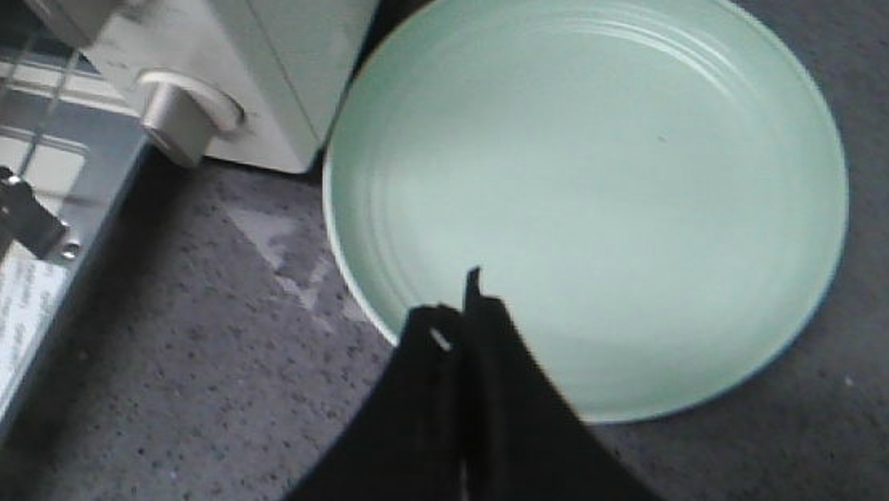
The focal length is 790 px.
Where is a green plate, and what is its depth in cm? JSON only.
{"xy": [586, 130], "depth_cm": 33.7}
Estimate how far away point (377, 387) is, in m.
0.09
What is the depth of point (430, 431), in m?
0.08
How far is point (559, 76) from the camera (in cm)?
34.9
